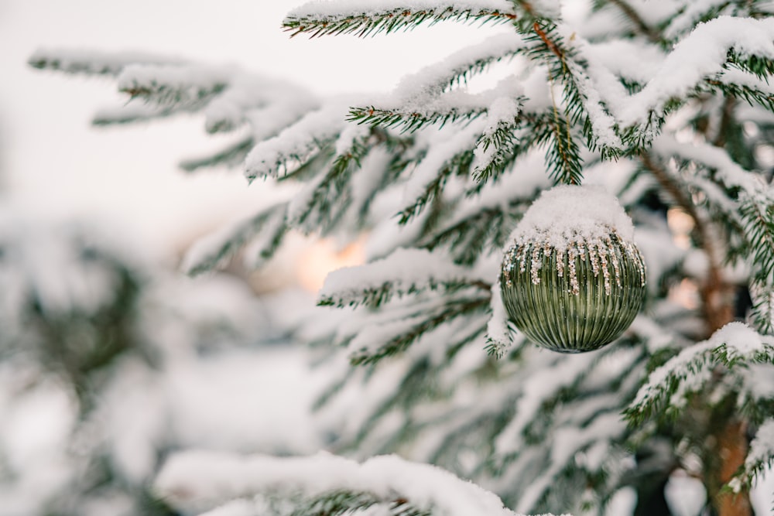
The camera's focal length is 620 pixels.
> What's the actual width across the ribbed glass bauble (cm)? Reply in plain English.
7.7 cm, roughly.
